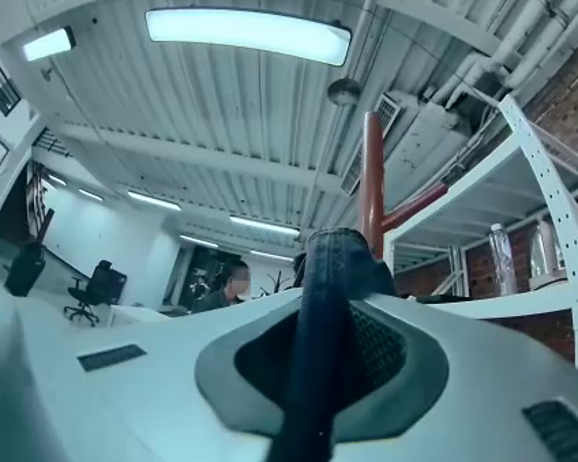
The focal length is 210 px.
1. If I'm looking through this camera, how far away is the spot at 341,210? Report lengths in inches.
It's roughly 126.5 inches from the lens.
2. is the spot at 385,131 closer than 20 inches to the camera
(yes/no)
no
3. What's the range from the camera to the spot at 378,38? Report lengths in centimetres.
The depth is 85.0 centimetres.
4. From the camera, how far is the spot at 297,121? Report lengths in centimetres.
The camera is 171.1 centimetres from the spot at 297,121.
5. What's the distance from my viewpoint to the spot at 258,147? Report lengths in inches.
Somewhere near 86.7 inches.
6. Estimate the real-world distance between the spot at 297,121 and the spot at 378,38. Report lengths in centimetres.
Best guess: 99.4 centimetres.
